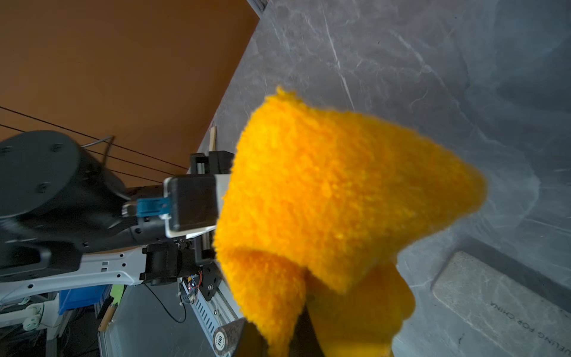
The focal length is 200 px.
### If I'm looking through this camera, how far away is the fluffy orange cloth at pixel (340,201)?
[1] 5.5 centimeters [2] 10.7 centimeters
1

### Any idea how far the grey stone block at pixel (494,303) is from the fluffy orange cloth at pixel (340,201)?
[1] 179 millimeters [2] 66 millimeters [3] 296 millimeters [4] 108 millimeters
3

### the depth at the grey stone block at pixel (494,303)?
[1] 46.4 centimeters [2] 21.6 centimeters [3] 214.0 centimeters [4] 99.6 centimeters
2

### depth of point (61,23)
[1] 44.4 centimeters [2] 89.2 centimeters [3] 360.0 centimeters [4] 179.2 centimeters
1

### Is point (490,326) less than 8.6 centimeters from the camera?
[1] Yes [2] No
2

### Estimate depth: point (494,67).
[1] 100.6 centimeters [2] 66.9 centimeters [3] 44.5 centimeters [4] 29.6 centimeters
4

